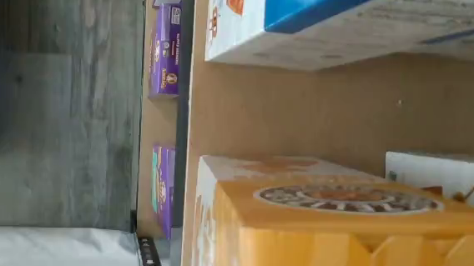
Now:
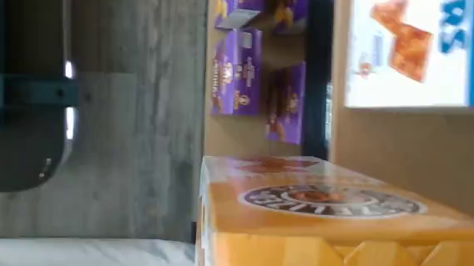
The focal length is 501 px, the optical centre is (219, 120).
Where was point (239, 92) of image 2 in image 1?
[166, 70]
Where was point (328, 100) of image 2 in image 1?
[192, 55]
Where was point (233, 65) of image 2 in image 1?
[160, 42]
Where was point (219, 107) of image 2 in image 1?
[151, 88]
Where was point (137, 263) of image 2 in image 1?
[67, 252]
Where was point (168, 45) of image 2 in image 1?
[106, 25]
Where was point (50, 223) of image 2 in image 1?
out of view
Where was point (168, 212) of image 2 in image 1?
[105, 200]
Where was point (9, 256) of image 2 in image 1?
out of view
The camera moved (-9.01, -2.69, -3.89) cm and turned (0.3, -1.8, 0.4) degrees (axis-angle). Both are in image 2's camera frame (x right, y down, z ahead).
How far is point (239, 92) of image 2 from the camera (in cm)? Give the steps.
Match in image 1: (166, 70)
Lens distortion: small
Without the rotation = (166, 70) rotated by (-0.3, 1.8, -0.4) degrees = (182, 73)
Parallax in x = 182 - 239 = -57 px
Pixels from centre = 182 - 219 = -37 px
Depth = (focal length * move right - pixels from centre * move ahead) / parallax = (501 * (-9.01) - (-37) * (-3.89)) / (-57) = (-4514.01 - 143.93) / (-57) = -4657.94 / (-57) = 81.7 cm
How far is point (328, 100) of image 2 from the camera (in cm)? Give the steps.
Match in image 1: (192, 55)
Lens distortion: small
Without the rotation = (192, 55) rotated by (-0.3, 1.8, -0.4) degrees = (207, 58)
Parallax in x = 207 - 328 = -121 px
Pixels from centre = 207 - 219 = -12 px
Depth = (focal length * move right - pixels from centre * move ahead) / parallax = (501 * (-9.01) - (-12) * (-3.89)) / (-121) = (-4514.01 - 46.68) / (-121) = -4560.69 / (-121) = 37.7 cm
